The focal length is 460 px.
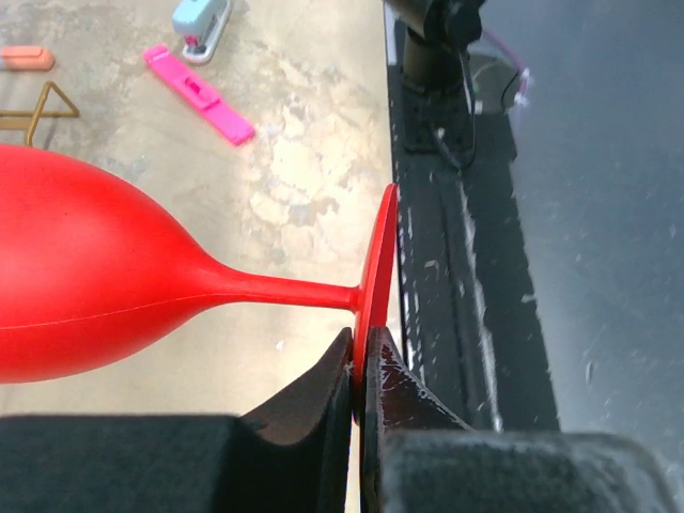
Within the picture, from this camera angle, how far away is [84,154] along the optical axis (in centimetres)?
46.9

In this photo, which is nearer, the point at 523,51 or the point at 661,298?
the point at 661,298

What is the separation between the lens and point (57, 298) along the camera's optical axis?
0.133 metres

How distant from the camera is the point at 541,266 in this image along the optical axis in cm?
38.4

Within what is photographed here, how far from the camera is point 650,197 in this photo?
16.17 inches

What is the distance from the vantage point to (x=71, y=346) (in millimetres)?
140

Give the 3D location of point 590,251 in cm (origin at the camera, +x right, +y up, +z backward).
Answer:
(22.2, 0.4, -38.8)

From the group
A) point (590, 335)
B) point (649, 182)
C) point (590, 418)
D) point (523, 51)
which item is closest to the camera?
point (590, 418)

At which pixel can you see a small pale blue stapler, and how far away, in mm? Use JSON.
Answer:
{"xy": [200, 19], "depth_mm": 494}

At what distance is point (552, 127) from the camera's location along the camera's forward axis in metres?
0.455

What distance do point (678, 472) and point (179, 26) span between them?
595 mm

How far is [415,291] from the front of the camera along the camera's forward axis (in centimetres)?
38.4

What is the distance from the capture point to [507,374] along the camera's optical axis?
1.125 feet

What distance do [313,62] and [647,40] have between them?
39.9 cm

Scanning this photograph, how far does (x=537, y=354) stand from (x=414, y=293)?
11.0 cm

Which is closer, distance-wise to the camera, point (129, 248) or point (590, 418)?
point (129, 248)

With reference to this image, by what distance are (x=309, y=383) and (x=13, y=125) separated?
52.3 cm

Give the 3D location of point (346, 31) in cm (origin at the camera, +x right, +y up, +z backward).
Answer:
(0.7, 26.6, -54.6)

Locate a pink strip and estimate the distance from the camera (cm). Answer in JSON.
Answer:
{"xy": [200, 94], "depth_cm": 48.0}
